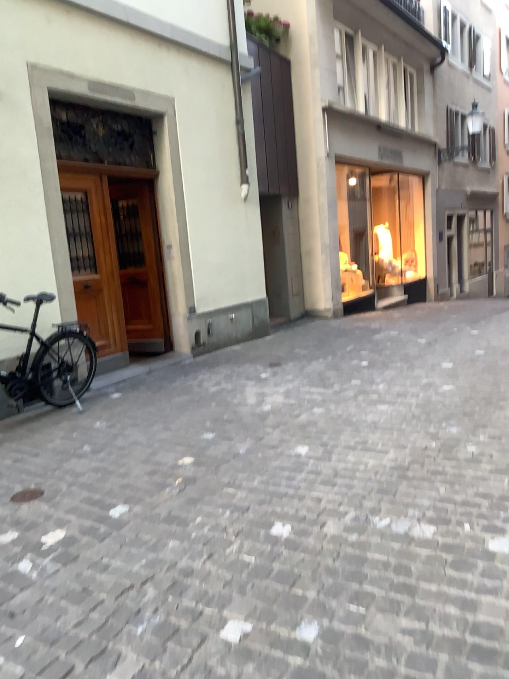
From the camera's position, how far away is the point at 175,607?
2152 mm

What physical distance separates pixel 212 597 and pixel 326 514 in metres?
0.77

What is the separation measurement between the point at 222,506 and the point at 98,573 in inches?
29.1

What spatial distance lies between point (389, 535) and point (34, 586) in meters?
1.54

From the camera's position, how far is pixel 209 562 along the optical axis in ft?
8.01

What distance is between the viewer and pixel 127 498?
3145 millimetres

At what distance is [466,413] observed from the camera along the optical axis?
13.1ft

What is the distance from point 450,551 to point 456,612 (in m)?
0.39

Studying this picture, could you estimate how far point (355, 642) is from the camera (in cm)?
186

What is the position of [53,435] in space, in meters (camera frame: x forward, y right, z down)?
(4.27, -1.52, 0.78)

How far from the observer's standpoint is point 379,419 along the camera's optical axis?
4.14 m

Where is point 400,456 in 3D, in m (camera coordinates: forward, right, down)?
(3.38, 0.88, 0.74)

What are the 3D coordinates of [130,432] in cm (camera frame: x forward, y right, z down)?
(422, -92, 75)

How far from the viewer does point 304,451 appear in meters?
3.64

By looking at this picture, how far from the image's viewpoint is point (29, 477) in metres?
3.52

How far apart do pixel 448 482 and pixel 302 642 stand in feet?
4.51

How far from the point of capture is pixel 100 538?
8.99 feet
